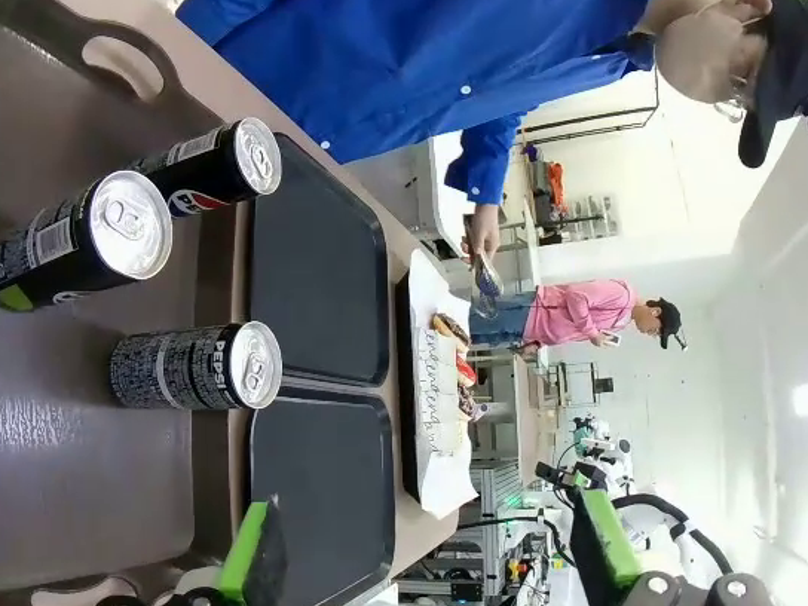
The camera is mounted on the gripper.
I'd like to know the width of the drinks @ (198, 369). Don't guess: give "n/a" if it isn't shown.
roughly 49 mm
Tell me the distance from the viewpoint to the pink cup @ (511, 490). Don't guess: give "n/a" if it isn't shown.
n/a
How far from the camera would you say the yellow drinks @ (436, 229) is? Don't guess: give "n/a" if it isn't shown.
n/a
